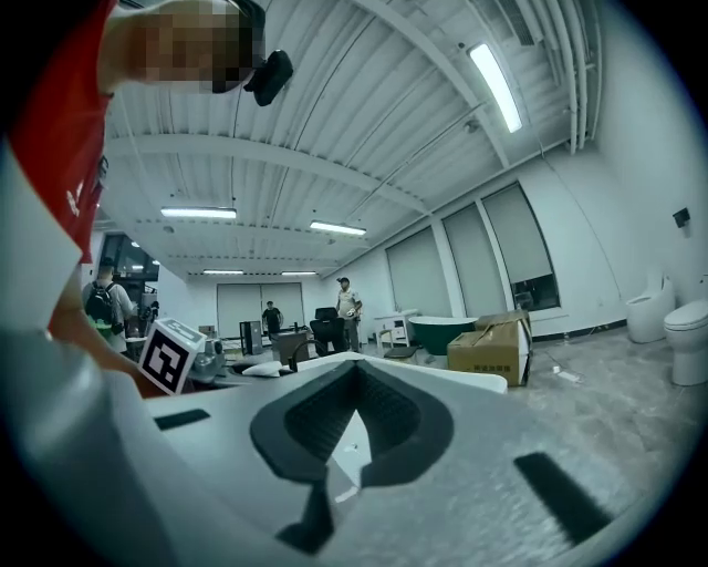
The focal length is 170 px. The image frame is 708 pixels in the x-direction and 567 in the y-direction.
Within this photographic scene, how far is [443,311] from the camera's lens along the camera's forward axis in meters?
3.294

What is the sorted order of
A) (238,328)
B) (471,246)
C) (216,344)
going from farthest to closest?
(238,328), (471,246), (216,344)

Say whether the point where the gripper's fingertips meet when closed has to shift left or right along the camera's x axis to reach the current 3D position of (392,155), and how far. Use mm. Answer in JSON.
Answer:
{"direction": "right", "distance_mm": 535}

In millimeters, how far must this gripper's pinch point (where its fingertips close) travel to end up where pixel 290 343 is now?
2890

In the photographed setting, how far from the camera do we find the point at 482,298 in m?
2.633

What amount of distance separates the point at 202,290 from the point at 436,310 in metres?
6.847

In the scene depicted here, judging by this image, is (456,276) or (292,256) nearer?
(456,276)

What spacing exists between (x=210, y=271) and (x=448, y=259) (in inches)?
252.05

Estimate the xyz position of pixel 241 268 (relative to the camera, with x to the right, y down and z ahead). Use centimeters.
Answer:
(-354.1, -36.0, 464.6)

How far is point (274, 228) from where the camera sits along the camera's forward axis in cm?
342.1

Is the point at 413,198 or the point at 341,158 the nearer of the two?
the point at 341,158

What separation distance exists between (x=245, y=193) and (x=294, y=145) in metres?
1.193

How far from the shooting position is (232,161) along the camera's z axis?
62.50 inches

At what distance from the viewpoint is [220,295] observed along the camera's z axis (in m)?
4.594

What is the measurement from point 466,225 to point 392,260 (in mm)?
2111

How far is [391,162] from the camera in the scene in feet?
6.990

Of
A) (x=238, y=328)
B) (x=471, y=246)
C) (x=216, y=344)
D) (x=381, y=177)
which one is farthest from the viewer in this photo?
(x=238, y=328)

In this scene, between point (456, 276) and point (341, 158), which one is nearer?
point (341, 158)

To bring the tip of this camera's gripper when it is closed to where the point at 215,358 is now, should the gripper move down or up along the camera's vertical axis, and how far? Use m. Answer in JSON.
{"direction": "down", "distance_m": 0.051}

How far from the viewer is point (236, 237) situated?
3420mm

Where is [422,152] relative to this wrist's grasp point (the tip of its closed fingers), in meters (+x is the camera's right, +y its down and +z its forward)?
(0.858, -1.671, 1.619)

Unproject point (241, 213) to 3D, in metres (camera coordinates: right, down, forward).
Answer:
(-2.113, -1.251, 2.652)

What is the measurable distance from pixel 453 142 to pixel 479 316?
115.53 inches

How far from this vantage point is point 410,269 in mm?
4011

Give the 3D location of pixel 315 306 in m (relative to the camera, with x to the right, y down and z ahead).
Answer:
(-1.250, 0.841, 5.243)

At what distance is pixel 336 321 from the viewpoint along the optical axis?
8.223 ft

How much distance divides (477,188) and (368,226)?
2.532 meters
